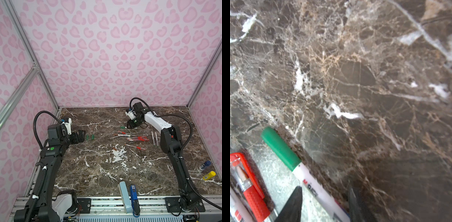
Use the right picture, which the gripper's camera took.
The in-plane displacement between the gripper axis and the white marker at <316, 188> amounts to 6 mm to the left and 8 mm down.
